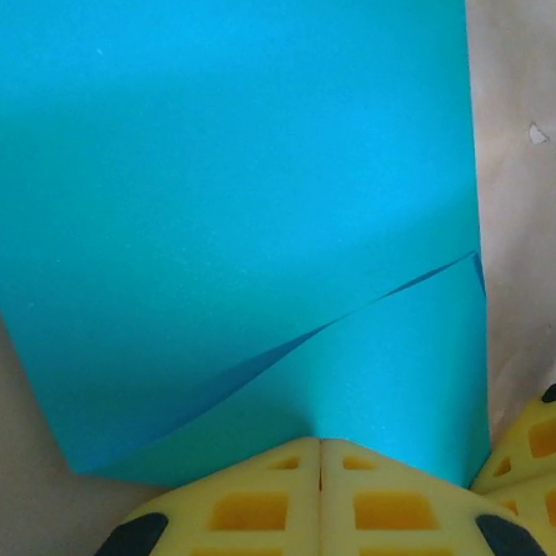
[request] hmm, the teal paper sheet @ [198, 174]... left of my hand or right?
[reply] left
